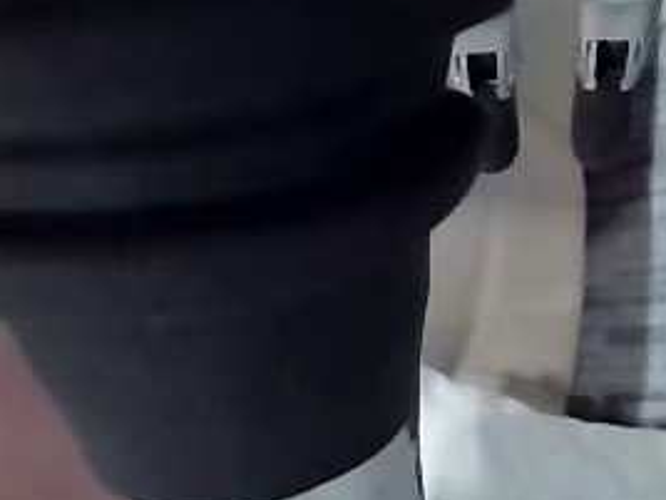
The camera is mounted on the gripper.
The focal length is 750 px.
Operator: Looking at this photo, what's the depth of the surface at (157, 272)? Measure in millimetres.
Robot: 58
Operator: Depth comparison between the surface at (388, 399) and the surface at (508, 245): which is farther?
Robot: surface at (508, 245)
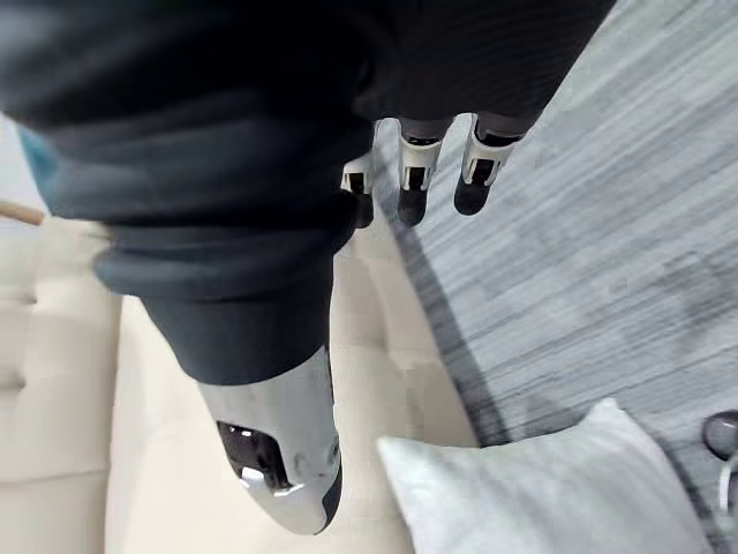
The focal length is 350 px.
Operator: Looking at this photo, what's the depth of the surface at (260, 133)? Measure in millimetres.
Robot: 43
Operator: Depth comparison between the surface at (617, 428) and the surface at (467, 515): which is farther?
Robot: surface at (617, 428)
